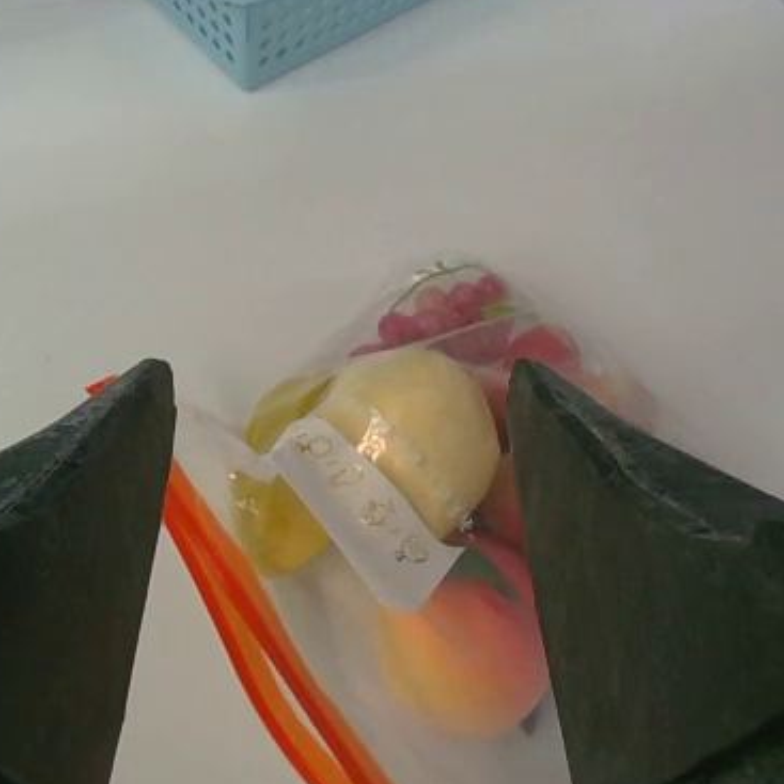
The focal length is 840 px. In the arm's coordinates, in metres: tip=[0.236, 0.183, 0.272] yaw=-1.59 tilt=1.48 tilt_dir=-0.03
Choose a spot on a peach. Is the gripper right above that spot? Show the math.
Peach: pixel (460, 661)
Going straight down, the gripper lands at: (294, 650)
Offset right in the picture ≈ 0.060 m
Offset up in the picture ≈ -0.015 m
Picture right, in the arm's axes = (cos(yaw), sin(yaw)) = (cos(-1.59), sin(-1.59)) = (-0.019, -1.000)
Picture up, in the arm's axes = (-sin(yaw), cos(yaw)) = (1.000, -0.019)
Move = offset right * picture right + offset up * picture up = 0.060 * (-0.019, -1.000) + (-0.015) * (1.000, -0.019) = (-0.016, -0.060) m
New position = tip + move = (0.236, 0.183) + (-0.016, -0.060) = (0.220, 0.123) m
Length of the move = sqrt((-0.016)^2 + (-0.060)^2) = 0.062 m
Lined up (within 0.02 m)? 0.062 >= 0.02, so no
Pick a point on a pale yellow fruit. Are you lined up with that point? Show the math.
Pale yellow fruit: pixel (413, 411)
Going straight down, the gripper lands at: (294, 650)
Offset right in the picture ≈ 0.040 m
Offset up in the picture ≈ 0.068 m
Picture right, in the arm's axes = (cos(yaw), sin(yaw)) = (cos(-1.59), sin(-1.59)) = (-0.019, -1.000)
Picture up, in the arm's axes = (-sin(yaw), cos(yaw)) = (1.000, -0.019)
Move = offset right * picture right + offset up * picture up = 0.040 * (-0.019, -1.000) + 0.068 * (1.000, -0.019) = (0.067, -0.041) m
New position = tip + move = (0.236, 0.183) + (0.067, -0.041) = (0.303, 0.142) m
Length of the move = sqrt(0.067^2 + (-0.041)^2) = 0.079 m
Lined up (within 0.02 m)? 0.079 >= 0.02, so no
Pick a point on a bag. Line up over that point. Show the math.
Bag: pixel (347, 532)
Going straight down, the gripper lands at: (294, 650)
Offset right in the picture ≈ 0.014 m
Offset up in the picture ≈ 0.020 m
Picture right, in the arm's axes = (cos(yaw), sin(yaw)) = (cos(-1.59), sin(-1.59)) = (-0.019, -1.000)
Picture up, in the arm's axes = (-sin(yaw), cos(yaw)) = (1.000, -0.019)
Move = offset right * picture right + offset up * picture up = 0.014 * (-0.019, -1.000) + 0.020 * (1.000, -0.019) = (0.020, -0.014) m
New position = tip + move = (0.236, 0.183) + (0.020, -0.014) = (0.256, 0.169) m
Length of the move = sqrt(0.020^2 + (-0.014)^2) = 0.024 m
Lined up before the move (within 0.02 m)? 0.024 >= 0.02, so no
